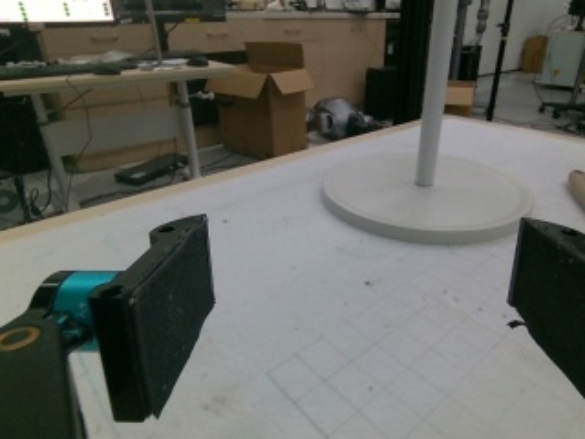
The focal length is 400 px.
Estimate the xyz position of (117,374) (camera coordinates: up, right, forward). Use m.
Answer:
(-0.026, -0.030, 0.069)

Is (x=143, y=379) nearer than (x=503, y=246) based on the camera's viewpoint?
Yes

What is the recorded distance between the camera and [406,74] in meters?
1.451

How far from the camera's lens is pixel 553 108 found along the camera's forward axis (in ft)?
10.775

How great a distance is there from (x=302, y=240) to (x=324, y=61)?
3.086m

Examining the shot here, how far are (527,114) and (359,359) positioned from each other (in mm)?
3781

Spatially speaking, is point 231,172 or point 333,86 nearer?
point 231,172

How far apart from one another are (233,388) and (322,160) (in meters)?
0.357

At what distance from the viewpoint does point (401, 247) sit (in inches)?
12.44

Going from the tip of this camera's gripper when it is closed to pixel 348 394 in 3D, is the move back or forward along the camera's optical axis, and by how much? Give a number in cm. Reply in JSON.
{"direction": "forward", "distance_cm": 8.5}

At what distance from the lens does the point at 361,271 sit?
0.290m

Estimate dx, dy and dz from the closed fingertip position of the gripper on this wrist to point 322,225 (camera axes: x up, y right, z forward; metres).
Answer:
(0.002, 0.010, 0.244)

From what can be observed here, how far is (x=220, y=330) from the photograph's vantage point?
0.244m

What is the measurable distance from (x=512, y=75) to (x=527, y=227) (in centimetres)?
554.1

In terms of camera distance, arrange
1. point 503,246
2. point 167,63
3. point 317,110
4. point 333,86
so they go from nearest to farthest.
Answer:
point 503,246
point 167,63
point 317,110
point 333,86

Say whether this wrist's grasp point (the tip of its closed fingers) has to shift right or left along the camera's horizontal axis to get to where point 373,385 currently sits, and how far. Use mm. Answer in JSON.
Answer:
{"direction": "right", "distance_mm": 24}

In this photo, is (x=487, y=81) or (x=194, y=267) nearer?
(x=194, y=267)

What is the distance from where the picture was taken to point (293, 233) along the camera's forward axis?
0.347 m

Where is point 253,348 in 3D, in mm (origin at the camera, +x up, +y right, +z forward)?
(-74, -22, 229)

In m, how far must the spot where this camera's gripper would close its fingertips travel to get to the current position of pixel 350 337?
0.135

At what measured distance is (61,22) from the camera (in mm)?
1582

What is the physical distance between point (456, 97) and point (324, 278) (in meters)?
2.683

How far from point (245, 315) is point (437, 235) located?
6.57 inches

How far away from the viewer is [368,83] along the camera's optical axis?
3326 millimetres

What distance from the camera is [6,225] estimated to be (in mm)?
1479

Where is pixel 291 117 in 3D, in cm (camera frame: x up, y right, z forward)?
(61.1, -0.1, 240.0)

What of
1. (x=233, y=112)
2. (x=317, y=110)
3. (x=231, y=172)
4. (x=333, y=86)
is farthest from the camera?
(x=333, y=86)
